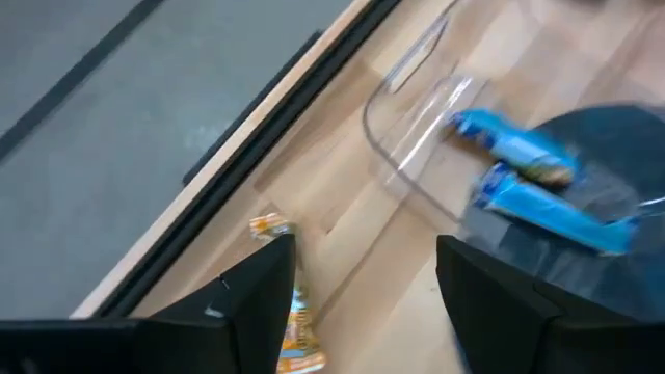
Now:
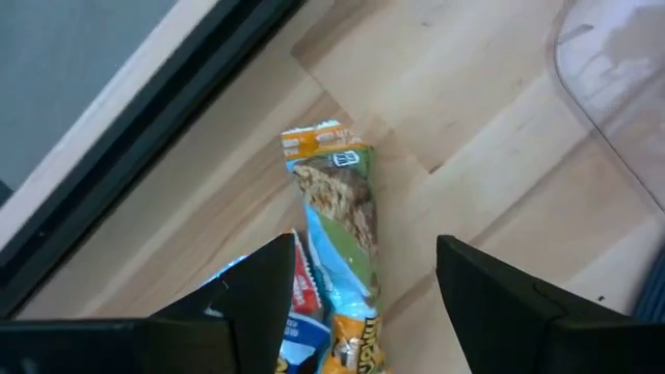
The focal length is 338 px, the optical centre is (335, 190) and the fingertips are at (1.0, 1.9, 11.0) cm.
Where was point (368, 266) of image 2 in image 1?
[298, 280]
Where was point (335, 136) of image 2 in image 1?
[275, 220]
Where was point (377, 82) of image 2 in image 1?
[294, 194]
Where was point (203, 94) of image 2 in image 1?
[211, 208]
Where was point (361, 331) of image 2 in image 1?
[297, 316]
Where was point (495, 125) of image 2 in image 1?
[353, 206]
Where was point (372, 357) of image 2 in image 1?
[306, 335]
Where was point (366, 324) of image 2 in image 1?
[298, 311]
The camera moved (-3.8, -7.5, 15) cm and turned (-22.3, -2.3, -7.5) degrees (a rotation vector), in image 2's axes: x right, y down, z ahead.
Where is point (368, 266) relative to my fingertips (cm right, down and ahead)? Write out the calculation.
Same point in image 1: (298, 280)
Lens distortion: small
Without the rotation = (298, 280) rotated by (22.3, 2.3, 7.5) degrees = (310, 142)
Disparity in y = 142 - 266 = -124 px
Pixels from centre = 142 - 190 = -48 px
Depth = (focal length × move down - pixels from centre × move ahead) / disparity = (338 × (-7.5) - (-48) × 15) / (-124) = (-2535 - (-720)) / (-124) = -1815 / (-124) = 14.6 cm
Right of the camera = (x - centre x) × depth / focal length = (368 - 335) × 14.6 / 338 = 1.4 cm
Down from the camera = (y - centre y) × depth / focal length = (266 - 190) × 14.6 / 338 = 3.3 cm
From the fingertips = (right, down, depth) - fingertips = (1.4, 3.3, 14.6) - (1.0, 1.9, 11.0) = (0.4, 1.4, 3.6) cm
If I closed now, would that point be between the fingertips? no
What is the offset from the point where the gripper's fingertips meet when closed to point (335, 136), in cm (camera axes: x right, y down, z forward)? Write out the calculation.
Same point in image 1: (275, 220)
Lens distortion: small
Without the rotation = (275, 220) rotated by (22.3, 2.3, 7.5) degrees = (292, 78)
Disparity in y = 78 - 136 = -58 px
Pixels from centre = 78 - 190 = -112 px
Depth = (focal length × move down - pixels from centre × move ahead) / disparity = (338 × (-7.5) - (-112) × 15) / (-58) = (-2535 - (-1680)) / (-58) = -855 / (-58) = 14.7 cm
Right of the camera = (x - centre x) × depth / focal length = (335 - 335) × 14.7 / 338 = 0.0 cm
Down from the camera = (y - centre y) × depth / focal length = (136 - 190) × 14.7 / 338 = -2.3 cm
From the fingertips = (right, down, depth) - fingertips = (0.0, -2.3, 14.7) - (1.0, 1.9, 11.0) = (-1.0, -4.2, 3.7) cm
If I closed now, would that point be between the fingertips? no
